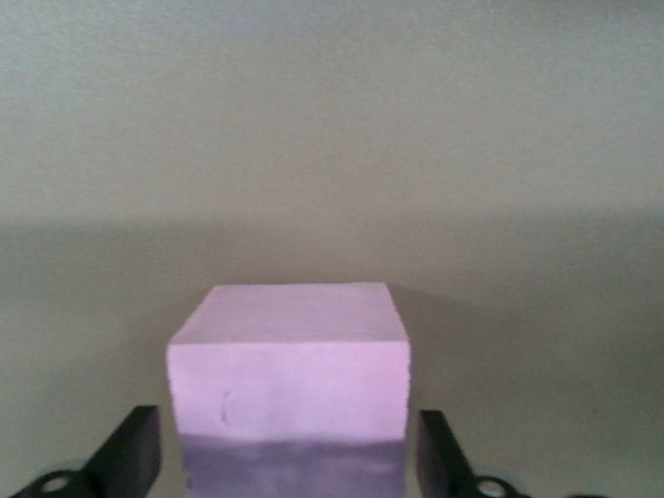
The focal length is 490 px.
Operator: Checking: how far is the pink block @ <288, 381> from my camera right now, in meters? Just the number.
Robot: 0.124
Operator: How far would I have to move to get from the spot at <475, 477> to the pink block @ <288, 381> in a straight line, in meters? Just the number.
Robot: 0.049
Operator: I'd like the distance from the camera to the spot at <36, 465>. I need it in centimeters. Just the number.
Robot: 19.6
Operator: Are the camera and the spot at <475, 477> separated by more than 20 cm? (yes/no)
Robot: no
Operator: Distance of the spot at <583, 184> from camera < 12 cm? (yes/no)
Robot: no
